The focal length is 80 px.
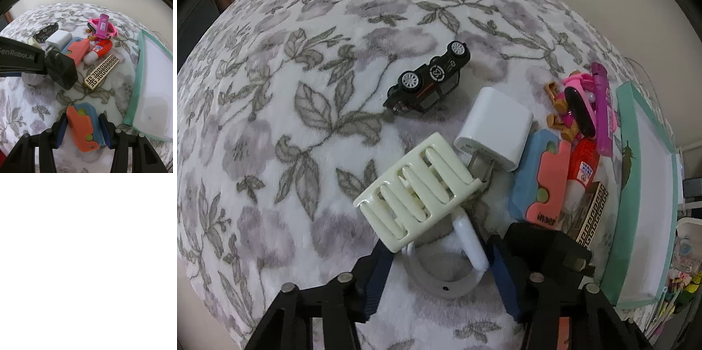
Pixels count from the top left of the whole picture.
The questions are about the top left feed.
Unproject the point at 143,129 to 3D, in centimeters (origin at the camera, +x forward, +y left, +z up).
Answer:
(11.4, -11.3, -7.9)

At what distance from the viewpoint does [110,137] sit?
62 millimetres

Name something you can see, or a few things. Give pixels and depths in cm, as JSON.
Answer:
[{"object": "teal-rimmed white tray", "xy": [134, 90], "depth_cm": 12.7}, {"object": "red bottle", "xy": [101, 50], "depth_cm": 13.9}, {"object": "pink watch", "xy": [113, 29], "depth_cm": 14.2}, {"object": "patterned bar", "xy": [101, 72], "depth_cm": 12.8}, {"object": "purple lighter", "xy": [103, 25], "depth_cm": 12.1}, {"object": "black plug adapter", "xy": [61, 70], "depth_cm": 8.8}]

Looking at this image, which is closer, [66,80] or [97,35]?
[66,80]

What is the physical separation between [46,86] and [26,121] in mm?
76

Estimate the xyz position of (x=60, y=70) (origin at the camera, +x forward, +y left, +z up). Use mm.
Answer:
(88, 29, 19)

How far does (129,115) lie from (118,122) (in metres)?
0.023

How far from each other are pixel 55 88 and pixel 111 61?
10.8 cm

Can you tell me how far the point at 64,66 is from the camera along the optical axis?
8.9cm

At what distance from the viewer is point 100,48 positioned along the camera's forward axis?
140mm

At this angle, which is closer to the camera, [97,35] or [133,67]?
[97,35]

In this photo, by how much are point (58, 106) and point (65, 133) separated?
0.148 feet

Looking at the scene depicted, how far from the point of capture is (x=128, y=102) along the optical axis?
0.130 meters

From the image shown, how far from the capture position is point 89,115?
3.76 inches

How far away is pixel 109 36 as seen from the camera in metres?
0.136

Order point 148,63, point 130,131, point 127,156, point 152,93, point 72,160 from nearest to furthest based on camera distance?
point 127,156, point 72,160, point 130,131, point 152,93, point 148,63

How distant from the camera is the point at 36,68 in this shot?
2.37 inches

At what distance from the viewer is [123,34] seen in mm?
192
